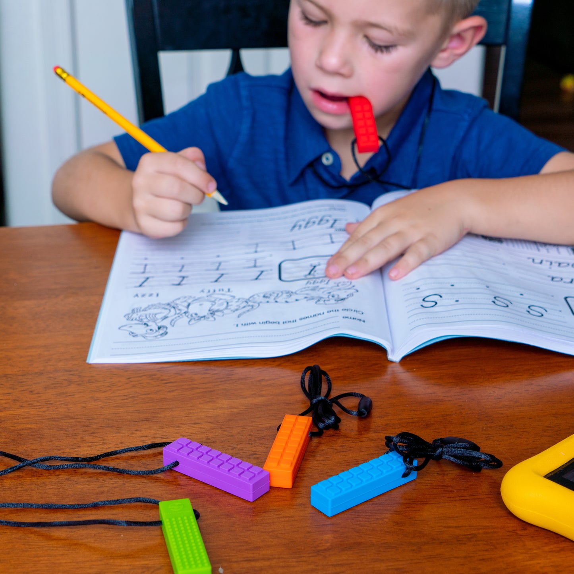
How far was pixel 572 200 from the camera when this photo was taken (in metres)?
0.72

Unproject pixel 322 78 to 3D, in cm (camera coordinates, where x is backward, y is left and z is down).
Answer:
(-82, -5, -27)

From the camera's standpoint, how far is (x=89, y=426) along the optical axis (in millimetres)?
404

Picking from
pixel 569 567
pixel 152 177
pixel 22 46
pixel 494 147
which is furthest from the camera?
pixel 22 46

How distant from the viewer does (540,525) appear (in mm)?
325

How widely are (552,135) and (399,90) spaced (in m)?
2.08

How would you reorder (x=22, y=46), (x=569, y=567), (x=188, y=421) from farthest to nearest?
1. (x=22, y=46)
2. (x=188, y=421)
3. (x=569, y=567)

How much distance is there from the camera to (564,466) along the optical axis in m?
0.35

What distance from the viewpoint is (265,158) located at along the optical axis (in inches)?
38.3

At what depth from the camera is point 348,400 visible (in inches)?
17.2

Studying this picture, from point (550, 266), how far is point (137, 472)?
46 centimetres

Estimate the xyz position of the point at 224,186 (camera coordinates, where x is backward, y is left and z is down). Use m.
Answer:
(-1.02, 0.10, -0.16)

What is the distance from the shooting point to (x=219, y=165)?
996 mm

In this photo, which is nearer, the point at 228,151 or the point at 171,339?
the point at 171,339

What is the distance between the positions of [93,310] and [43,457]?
213mm

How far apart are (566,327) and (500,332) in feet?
0.20

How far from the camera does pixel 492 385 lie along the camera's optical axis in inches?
18.1

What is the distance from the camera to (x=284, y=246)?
0.68 meters

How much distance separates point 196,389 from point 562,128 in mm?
2751

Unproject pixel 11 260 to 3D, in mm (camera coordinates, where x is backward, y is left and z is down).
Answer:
(-670, 294, -28)

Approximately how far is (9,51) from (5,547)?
1452 millimetres

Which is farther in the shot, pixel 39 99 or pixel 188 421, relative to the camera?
pixel 39 99
